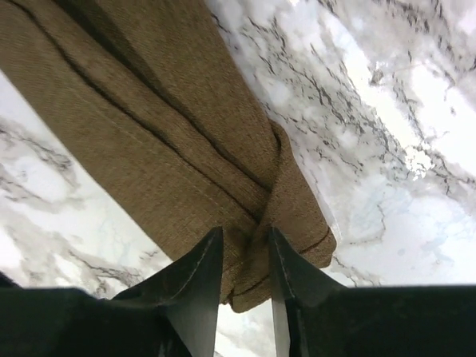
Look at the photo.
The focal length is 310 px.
Horizontally, the cloth at [136, 83] is offset from the gripper to the left.
Only counting the approach direction, the cloth at [136, 83] is forward of the fingertip plane by 53 millimeters.
